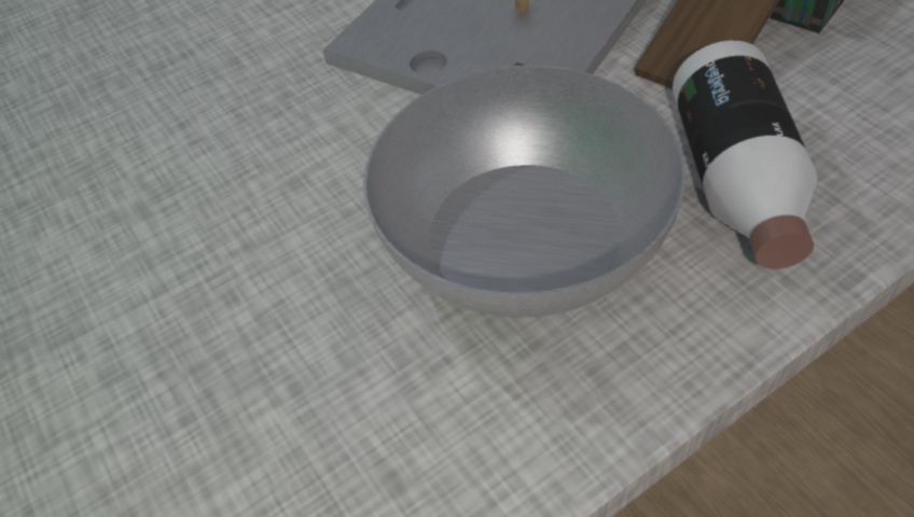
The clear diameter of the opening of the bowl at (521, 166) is 0.17 m.
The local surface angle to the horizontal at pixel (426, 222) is 44°.
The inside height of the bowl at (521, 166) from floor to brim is 0.06 m.
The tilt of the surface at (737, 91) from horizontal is 10°.
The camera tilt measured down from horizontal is 51°.
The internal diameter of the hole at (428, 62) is 0.03 m.
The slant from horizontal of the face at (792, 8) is 90°.
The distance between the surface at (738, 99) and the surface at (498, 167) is 0.15 m.
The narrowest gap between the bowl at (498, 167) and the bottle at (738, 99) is 0.02 m.
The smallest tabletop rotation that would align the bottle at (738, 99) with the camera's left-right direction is 88°.
